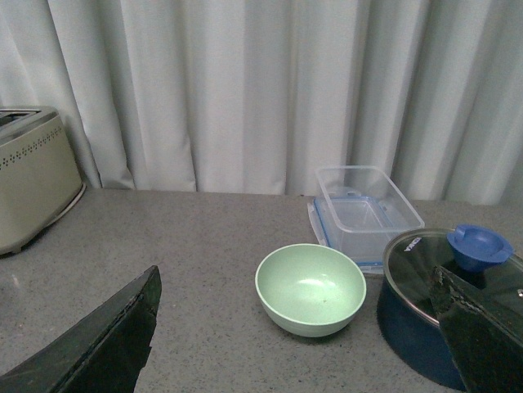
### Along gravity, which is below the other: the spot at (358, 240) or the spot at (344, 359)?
the spot at (344, 359)

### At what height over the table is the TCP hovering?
26.9 centimetres

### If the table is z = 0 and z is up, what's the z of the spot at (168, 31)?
30.9 centimetres

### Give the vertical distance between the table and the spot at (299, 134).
12.8 centimetres

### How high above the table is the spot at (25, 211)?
6.3 centimetres

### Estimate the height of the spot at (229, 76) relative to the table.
23.8 centimetres

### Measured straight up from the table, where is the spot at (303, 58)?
26.5 centimetres

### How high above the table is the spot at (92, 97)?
20.8 centimetres

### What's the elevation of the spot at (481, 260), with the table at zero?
13.1 centimetres

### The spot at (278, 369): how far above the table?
0.0 centimetres

